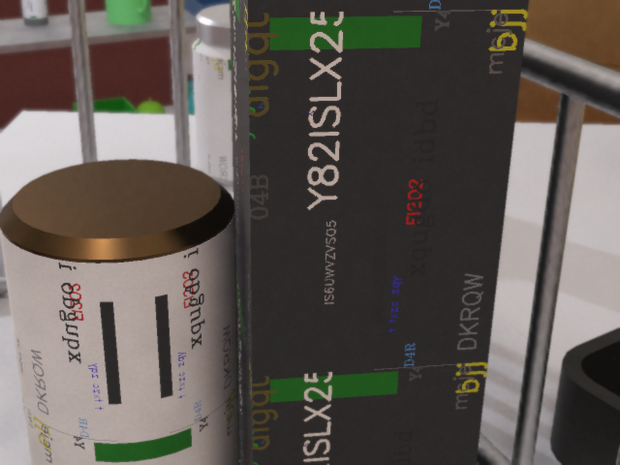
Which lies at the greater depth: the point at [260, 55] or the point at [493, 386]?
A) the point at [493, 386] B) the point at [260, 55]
A)
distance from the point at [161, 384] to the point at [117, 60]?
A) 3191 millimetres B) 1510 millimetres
A)
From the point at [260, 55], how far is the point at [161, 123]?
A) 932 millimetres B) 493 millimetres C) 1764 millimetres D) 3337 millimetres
B)
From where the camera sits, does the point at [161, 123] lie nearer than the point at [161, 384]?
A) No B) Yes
A)
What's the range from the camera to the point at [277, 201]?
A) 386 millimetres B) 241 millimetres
B)
